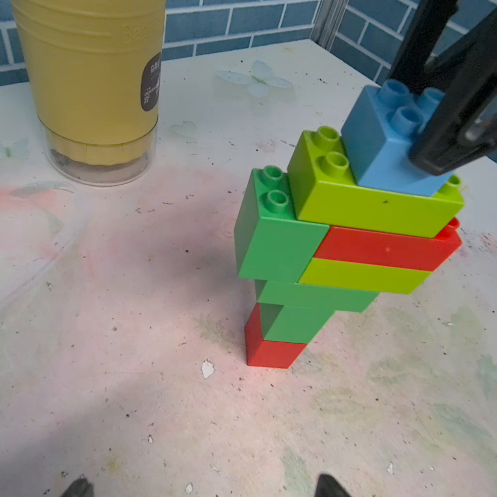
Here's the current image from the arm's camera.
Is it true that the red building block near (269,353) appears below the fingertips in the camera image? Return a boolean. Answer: False.
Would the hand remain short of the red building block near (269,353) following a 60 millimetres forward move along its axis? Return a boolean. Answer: True
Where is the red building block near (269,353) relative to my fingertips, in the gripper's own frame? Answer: 46 millimetres to the right; 57 millimetres down; 130 millimetres forward.
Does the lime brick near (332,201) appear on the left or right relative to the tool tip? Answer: Right.
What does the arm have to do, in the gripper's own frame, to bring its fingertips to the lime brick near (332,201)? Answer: 48 millimetres to the right; 58 millimetres up; 64 millimetres forward.
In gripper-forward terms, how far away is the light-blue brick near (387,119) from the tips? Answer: Approximately 59 millimetres.
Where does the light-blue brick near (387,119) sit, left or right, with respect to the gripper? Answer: Right.
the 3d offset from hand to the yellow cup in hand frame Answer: 73 millimetres to the left; 135 millimetres up; 208 millimetres forward.
